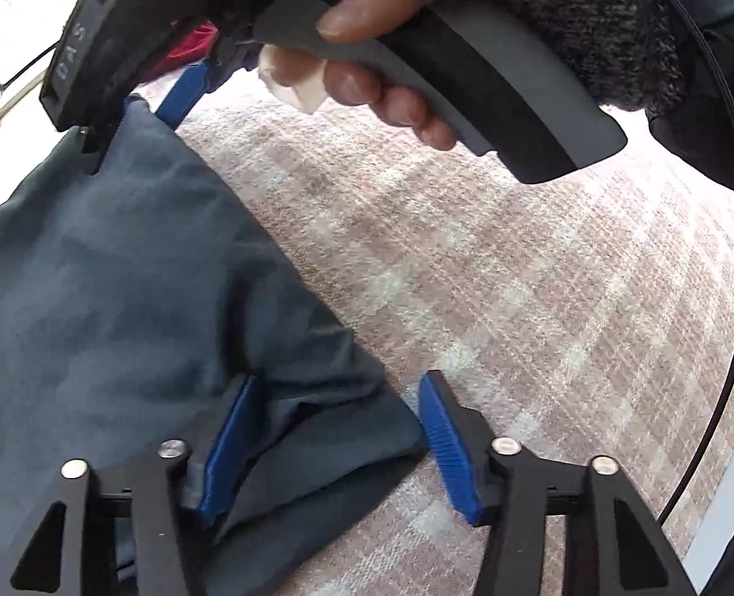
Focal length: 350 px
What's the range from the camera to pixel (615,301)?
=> 16.1cm
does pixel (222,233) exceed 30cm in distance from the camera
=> No
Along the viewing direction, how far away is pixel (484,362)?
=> 14.9cm
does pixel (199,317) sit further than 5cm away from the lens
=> Yes
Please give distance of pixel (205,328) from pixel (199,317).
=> 0.5cm
